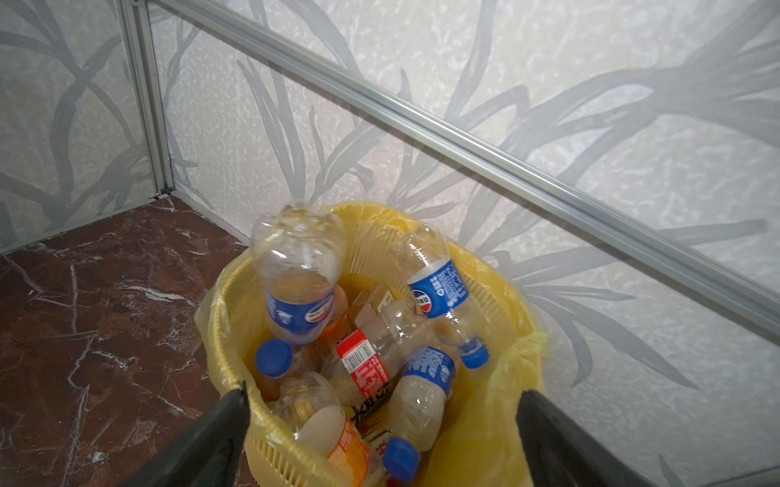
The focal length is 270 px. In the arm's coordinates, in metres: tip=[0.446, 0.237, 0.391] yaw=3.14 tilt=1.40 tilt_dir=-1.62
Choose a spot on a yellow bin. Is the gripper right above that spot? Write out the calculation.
Yellow bin: at (475, 455)
Going straight down, the gripper lands at: (332, 479)
Gap right in the image ~ 0.121 m
Gap up in the image ~ 0.035 m
Image right, in the arm's axes = (cos(yaw), sin(yaw)) = (cos(3.14), sin(3.14)) = (-1.000, 0.002)
Image up, in the arm's axes = (-sin(yaw), cos(yaw)) = (-0.002, -1.000)
Move = gap right * image right + gap up * image up = 0.121 * (-1.000, 0.002) + 0.035 * (-0.002, -1.000) = (-0.121, -0.035) m
Target = tip + move = (0.446, 0.237) + (-0.121, -0.035) = (0.325, 0.202) m
Distance to move = sqrt((-0.121)**2 + (-0.035)**2) = 0.126 m
Lined up (within 0.02 m)? 0.126 >= 0.02, so no
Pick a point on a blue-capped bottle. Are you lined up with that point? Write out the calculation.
Blue-capped bottle: at (440, 289)
Going straight down, the gripper lands at: (332, 479)
Gap right in the image ~ 0.093 m
Gap up in the image ~ 0.155 m
Image right, in the arm's axes = (cos(yaw), sin(yaw)) = (cos(3.14), sin(3.14)) = (-1.000, 0.002)
Image up, in the arm's axes = (-sin(yaw), cos(yaw)) = (-0.002, -1.000)
Move = gap right * image right + gap up * image up = 0.093 * (-1.000, 0.002) + 0.155 * (-0.002, -1.000) = (-0.093, -0.155) m
Target = tip + move = (0.446, 0.237) + (-0.093, -0.155) = (0.353, 0.082) m
Distance to move = sqrt((-0.093)**2 + (-0.155)**2) = 0.181 m
Lined up (within 0.02 m)? 0.181 >= 0.02, so no
